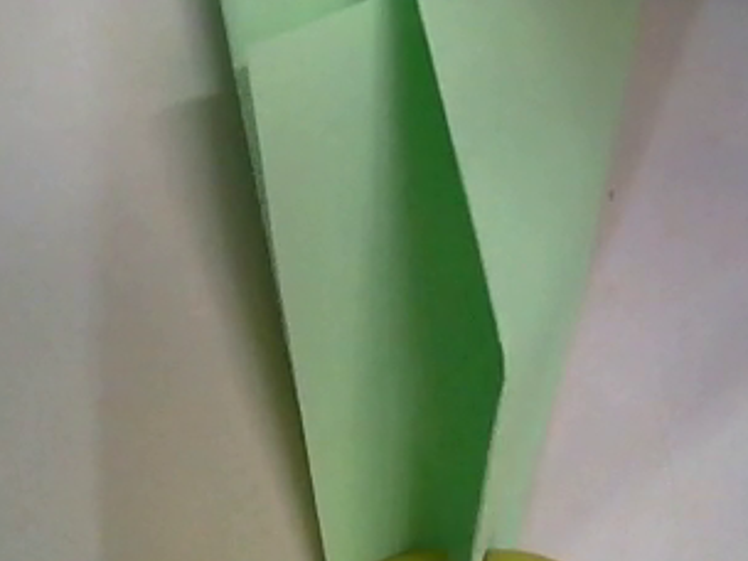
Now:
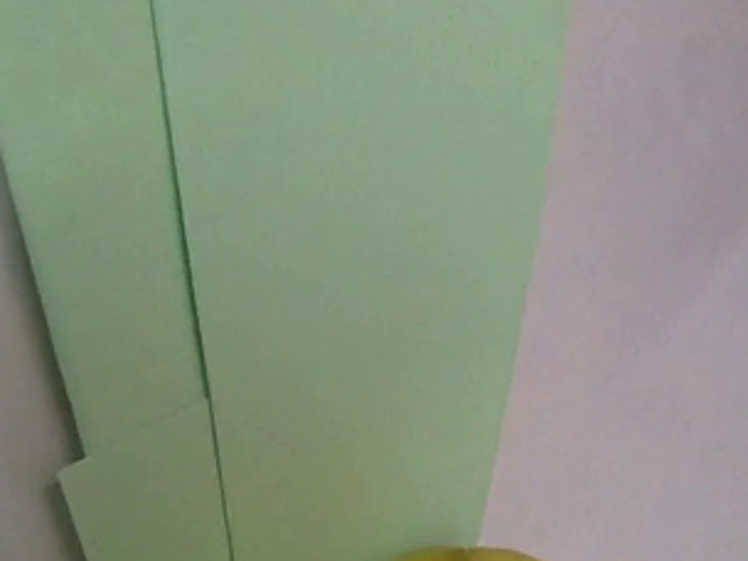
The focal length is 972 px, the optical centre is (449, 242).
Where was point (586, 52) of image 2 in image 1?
[721, 176]
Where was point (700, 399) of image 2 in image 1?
[717, 504]
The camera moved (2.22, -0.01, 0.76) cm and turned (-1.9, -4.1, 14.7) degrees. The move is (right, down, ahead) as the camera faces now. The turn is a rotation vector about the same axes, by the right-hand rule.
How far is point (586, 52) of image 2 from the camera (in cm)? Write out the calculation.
Match in image 1: (721, 176)
Lens distortion: small
Corrected for the turn = (721, 176) rotated by (1.9, 4.1, -14.7) degrees = (767, 64)
Shift in x = 767 - 586 = 181 px
Pixels from centre = 767 - 449 = 318 px
Depth = (focal length × move right - pixels from centre × move ahead) / shift = (972 × 2.22 - 318 × 0.76) / 181 = (2157.84 - 241.68) / 181 = 1916.16 / 181 = 10.6 cm
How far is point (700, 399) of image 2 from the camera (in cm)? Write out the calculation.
Match in image 1: (717, 504)
Lens distortion: small
Corrected for the turn = (717, 504) rotated by (1.9, 4.1, -14.7) degrees = (846, 390)
Shift in x = 846 - 700 = 146 px
Pixels from centre = 846 - 449 = 397 px
Depth = (focal length × move right - pixels from centre × move ahead) / shift = (972 × 2.22 - 397 × 0.76) / 146 = (2157.84 - 301.72) / 146 = 1856.12 / 146 = 12.7 cm
